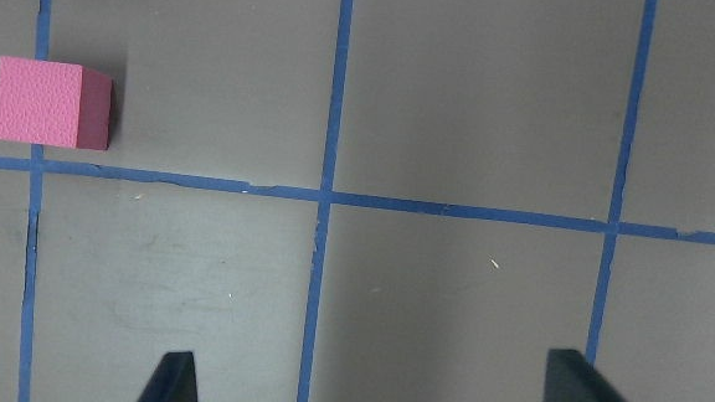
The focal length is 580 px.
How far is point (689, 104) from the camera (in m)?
0.474
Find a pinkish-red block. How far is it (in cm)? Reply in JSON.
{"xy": [51, 103], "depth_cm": 40.4}
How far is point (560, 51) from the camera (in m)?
0.465
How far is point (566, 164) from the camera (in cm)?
47.8
